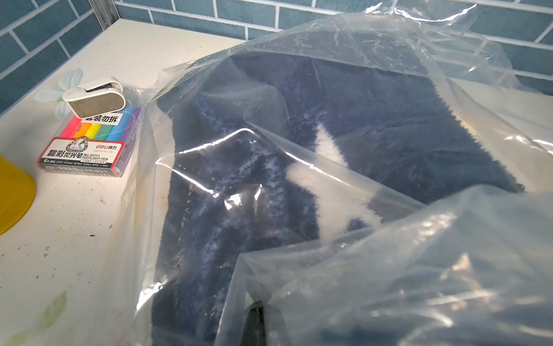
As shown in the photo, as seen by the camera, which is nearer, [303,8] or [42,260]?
[42,260]

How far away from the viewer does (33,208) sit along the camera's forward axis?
0.229 meters

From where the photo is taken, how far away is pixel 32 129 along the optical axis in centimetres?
28.5

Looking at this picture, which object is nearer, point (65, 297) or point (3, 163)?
point (65, 297)

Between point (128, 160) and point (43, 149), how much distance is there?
0.362ft

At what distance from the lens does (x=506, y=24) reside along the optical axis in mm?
352

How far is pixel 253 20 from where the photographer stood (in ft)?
1.397

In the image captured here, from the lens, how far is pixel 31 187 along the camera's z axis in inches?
9.27

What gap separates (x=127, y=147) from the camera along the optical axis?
0.269 meters

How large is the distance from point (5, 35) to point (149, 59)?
206mm

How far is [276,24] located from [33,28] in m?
0.417

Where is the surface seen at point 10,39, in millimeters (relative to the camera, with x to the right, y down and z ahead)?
(-423, -200, 342)

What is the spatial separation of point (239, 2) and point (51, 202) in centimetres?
39.9

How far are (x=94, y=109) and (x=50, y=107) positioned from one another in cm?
10.2

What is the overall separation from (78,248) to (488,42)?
59.7cm

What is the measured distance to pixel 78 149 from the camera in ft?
0.834

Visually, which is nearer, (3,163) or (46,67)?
(3,163)

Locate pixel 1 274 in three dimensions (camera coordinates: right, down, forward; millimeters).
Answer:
(-254, 87, 195)

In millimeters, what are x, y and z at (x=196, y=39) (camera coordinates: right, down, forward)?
(-157, -245, 441)

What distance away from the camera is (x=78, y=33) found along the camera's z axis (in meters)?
0.441

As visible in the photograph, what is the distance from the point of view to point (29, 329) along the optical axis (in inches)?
6.97

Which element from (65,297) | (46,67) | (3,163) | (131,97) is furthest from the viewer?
(46,67)

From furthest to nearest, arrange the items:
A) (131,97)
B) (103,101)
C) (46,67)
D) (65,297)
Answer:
(46,67) → (131,97) → (103,101) → (65,297)
